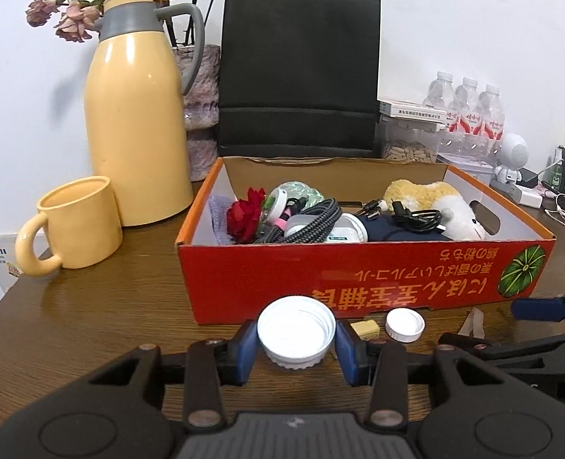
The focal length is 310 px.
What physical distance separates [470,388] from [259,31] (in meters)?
0.52

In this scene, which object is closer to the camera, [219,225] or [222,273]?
[222,273]

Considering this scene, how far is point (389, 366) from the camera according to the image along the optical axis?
8.0 cm

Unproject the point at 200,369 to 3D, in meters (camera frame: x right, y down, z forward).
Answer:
(-0.024, 0.039, 0.080)

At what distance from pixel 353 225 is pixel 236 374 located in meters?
0.20

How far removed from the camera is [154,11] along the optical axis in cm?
29.8

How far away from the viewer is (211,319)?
0.22 m

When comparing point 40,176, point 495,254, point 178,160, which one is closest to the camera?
point 495,254

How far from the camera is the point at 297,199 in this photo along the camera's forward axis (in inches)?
12.27

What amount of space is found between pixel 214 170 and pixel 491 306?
314 millimetres

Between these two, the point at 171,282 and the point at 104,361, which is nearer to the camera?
the point at 104,361

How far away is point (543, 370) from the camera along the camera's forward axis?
90 mm

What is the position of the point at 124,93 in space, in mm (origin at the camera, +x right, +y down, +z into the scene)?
(-186, -162, 305)

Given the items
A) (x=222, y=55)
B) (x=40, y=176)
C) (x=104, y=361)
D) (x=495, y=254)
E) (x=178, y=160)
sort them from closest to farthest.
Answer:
(x=104, y=361), (x=495, y=254), (x=178, y=160), (x=222, y=55), (x=40, y=176)

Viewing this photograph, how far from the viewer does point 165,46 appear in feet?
1.08

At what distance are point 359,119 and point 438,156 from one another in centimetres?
17.9

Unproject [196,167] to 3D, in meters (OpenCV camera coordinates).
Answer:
(-0.151, -0.109, 0.520)

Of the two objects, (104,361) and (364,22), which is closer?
(104,361)

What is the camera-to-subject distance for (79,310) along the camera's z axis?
23.3 centimetres

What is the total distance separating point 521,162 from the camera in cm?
52.8

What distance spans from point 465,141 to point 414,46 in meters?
0.22

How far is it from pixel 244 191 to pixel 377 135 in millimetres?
257

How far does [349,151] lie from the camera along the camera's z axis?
0.49m
